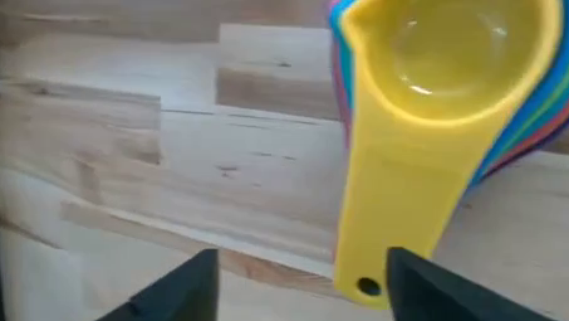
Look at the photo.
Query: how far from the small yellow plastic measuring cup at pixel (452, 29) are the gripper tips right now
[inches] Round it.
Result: 3 in
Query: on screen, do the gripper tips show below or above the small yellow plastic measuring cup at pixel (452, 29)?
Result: below
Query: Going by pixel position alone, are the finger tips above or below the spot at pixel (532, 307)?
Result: above
